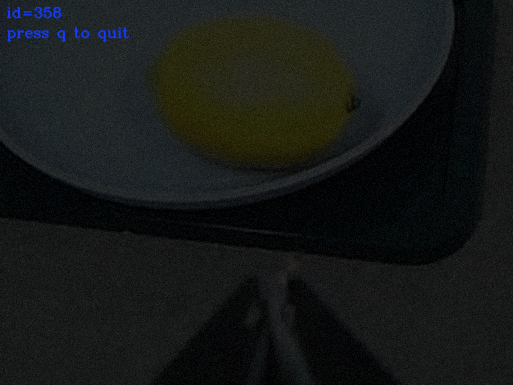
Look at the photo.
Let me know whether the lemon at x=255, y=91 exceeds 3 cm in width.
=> yep
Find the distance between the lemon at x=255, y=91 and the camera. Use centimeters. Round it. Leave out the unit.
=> 35
